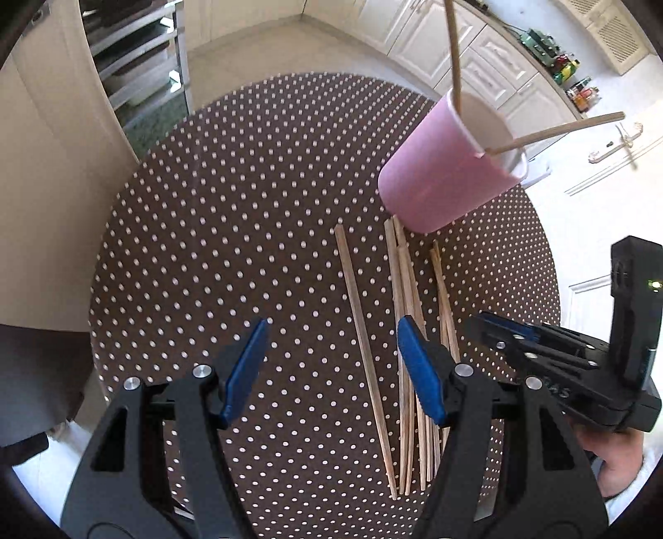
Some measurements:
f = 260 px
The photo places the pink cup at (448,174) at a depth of 15.1 centimetres.
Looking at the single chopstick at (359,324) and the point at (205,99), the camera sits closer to the single chopstick at (359,324).
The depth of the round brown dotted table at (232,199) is 18.4 centimetres.
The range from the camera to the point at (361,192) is 22.0 centimetres.
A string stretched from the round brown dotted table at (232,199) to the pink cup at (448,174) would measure 15.7 centimetres.
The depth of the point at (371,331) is 18.8 centimetres.
